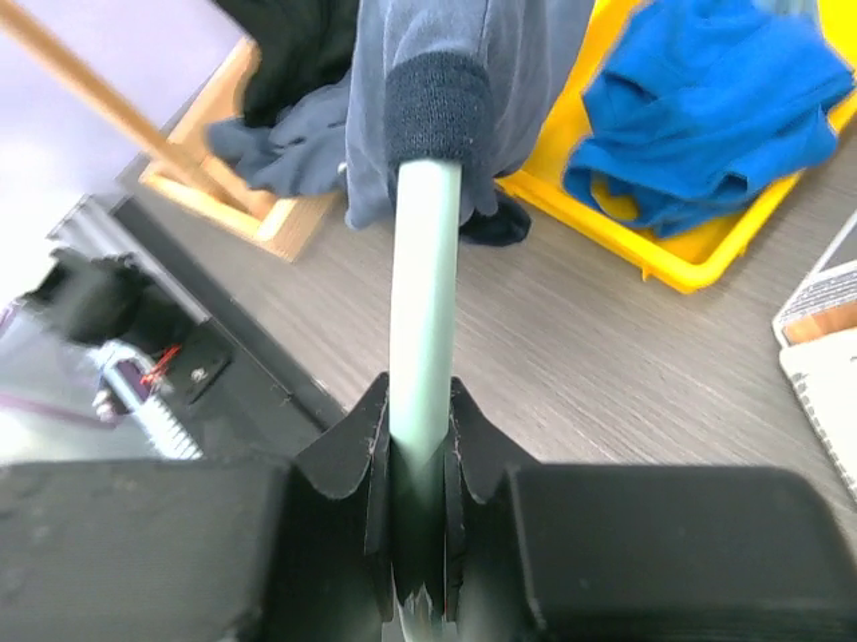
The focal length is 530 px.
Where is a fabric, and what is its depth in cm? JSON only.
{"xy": [710, 100], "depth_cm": 36.4}
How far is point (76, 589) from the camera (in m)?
0.03
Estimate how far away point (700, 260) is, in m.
0.43
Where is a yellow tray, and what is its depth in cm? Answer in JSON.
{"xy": [683, 264], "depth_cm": 37.0}
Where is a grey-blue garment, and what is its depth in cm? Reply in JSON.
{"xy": [292, 157], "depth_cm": 49.0}
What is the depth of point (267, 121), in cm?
56.8
